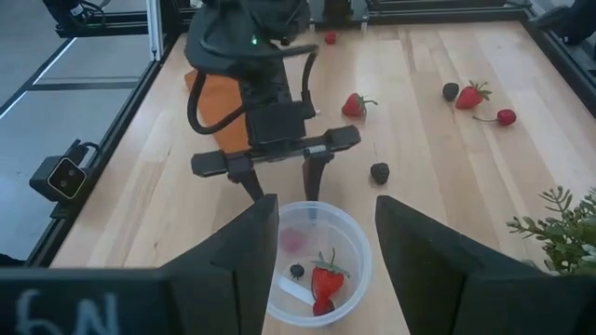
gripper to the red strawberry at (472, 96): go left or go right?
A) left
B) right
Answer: B
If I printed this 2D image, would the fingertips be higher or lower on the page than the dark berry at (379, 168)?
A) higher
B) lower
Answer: B
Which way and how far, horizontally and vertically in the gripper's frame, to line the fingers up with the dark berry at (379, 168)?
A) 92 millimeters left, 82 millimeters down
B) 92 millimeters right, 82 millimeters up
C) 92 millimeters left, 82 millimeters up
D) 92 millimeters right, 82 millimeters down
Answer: D
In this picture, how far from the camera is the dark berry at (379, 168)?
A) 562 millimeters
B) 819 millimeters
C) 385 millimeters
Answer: C
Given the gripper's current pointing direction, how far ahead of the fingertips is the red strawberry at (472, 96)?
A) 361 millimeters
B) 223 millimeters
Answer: A
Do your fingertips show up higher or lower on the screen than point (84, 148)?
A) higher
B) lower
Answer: B
